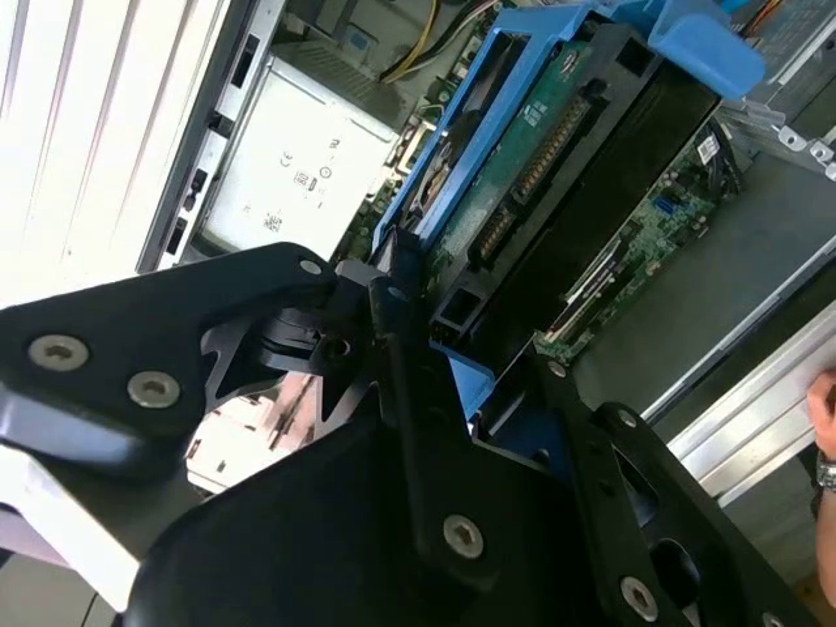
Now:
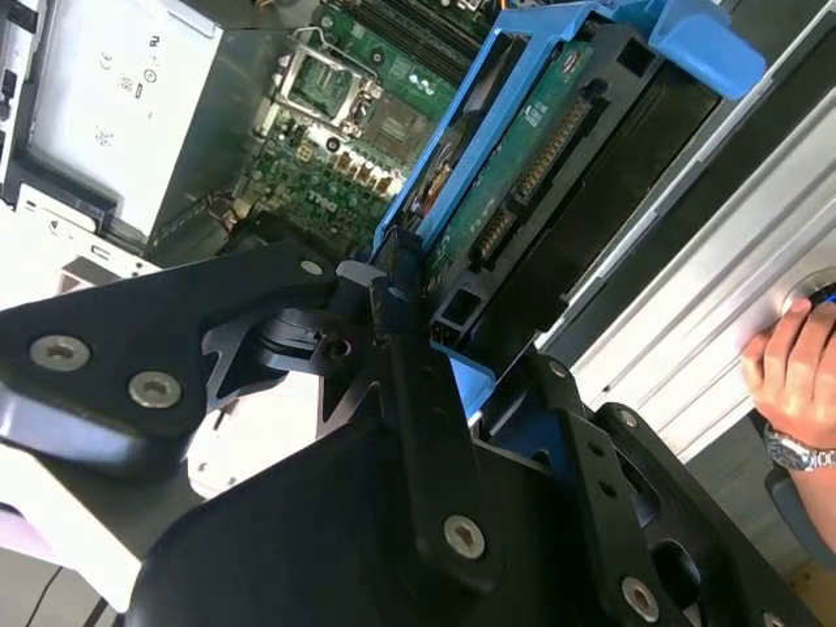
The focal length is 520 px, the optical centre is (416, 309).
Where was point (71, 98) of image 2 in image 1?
[247, 190]
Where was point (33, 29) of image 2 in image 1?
[228, 135]
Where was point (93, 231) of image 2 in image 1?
hidden
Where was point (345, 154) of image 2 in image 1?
hidden
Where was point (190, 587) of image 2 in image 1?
on the gripper
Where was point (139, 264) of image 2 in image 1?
hidden
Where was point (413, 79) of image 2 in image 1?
hidden
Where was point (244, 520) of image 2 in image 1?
on the gripper
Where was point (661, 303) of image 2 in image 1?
hidden
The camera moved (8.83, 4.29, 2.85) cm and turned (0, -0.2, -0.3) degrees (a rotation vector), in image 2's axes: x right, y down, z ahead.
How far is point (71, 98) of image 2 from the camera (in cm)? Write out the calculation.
Match in image 1: (247, 190)
Lens distortion: small
With the camera's turn undone = (247, 190) rotated by (0, 0.2, 0.3) degrees = (250, 189)
Disparity in x = 250 - 71 = 179 px
Pixels from centre = 250 - 416 = -166 px
Depth = (focal length · move right - pixels from centre · move ahead) / disparity = (520 · 8.83 - (-166) · 2.85) / 179 = (4591.6 - (-473.1)) / 179 = 5064.7 / 179 = 28.3 cm
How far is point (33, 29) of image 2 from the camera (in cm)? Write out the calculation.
Match in image 1: (228, 135)
Lens distortion: small
With the camera's turn undone = (228, 135) rotated by (0, 0.2, 0.3) degrees = (231, 134)
Disparity in x = 231 - 33 = 198 px
Pixels from centre = 231 - 416 = -185 px
Depth = (focal length · move right - pixels from centre · move ahead) / disparity = (520 · 8.83 - (-185) · 2.85) / 198 = (4591.6 - (-527.25)) / 198 = 5118.85 / 198 = 25.9 cm
